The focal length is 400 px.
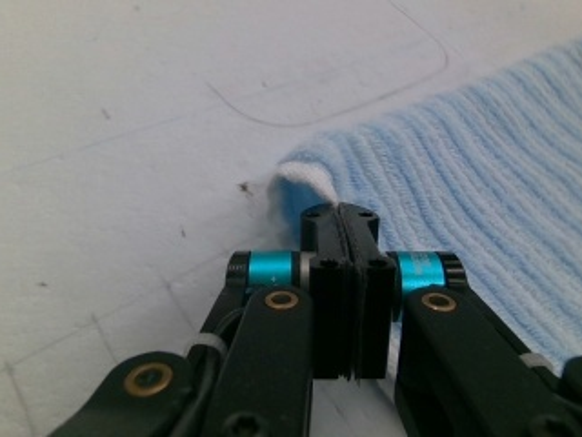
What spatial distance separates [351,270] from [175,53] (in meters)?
0.14

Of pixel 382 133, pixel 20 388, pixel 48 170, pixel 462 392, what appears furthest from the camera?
pixel 382 133

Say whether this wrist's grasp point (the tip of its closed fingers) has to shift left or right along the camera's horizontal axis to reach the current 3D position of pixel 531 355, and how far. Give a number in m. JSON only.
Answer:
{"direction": "right", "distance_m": 0.027}

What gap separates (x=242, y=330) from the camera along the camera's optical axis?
64 millimetres

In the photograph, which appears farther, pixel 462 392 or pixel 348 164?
pixel 348 164

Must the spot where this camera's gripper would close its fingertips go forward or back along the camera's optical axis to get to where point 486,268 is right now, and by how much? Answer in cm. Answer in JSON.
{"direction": "forward", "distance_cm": 2.9}

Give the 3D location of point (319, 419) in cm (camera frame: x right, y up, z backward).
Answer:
(0.7, -5.2, -10.1)

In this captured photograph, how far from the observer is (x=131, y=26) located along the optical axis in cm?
17.3

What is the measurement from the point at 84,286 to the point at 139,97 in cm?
7.8

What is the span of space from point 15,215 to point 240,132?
0.257 feet

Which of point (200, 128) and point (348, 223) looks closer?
point (348, 223)

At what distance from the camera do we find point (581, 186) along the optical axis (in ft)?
0.60

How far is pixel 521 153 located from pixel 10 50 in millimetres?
222

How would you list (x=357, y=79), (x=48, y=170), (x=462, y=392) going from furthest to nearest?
(x=357, y=79) → (x=48, y=170) → (x=462, y=392)

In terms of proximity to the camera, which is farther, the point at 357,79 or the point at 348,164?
the point at 357,79

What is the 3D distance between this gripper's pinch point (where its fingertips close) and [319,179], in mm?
21

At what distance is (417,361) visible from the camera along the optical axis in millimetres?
68

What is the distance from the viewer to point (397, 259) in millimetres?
86

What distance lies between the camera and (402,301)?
80 millimetres

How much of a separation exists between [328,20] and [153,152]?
0.441 feet

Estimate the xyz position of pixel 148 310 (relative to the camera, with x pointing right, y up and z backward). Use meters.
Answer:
(-0.038, -0.025, -0.107)

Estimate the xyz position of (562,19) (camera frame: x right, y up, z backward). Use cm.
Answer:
(21.6, 15.8, -30.7)

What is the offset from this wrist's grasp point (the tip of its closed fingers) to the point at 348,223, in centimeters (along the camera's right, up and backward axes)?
(0.2, 0.6, 1.9)

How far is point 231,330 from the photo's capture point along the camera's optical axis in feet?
0.24

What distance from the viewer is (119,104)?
5.74 inches

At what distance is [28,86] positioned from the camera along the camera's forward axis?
14.1 cm

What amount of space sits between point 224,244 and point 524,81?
0.20m
